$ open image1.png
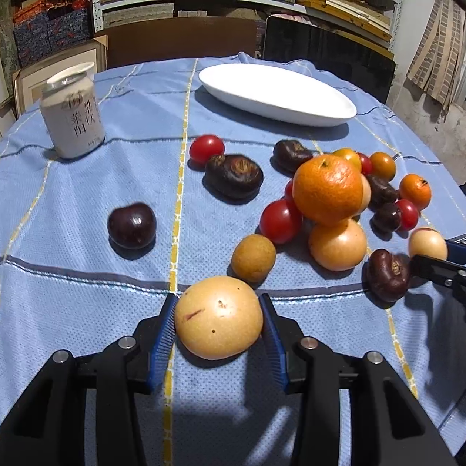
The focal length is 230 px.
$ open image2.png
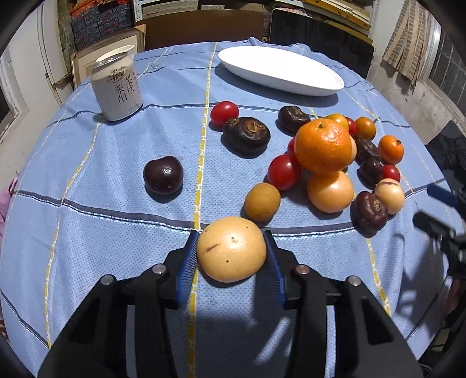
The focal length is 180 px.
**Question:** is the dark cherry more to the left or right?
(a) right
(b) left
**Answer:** (b) left

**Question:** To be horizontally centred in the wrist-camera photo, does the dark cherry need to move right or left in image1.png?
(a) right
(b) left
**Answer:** (a) right

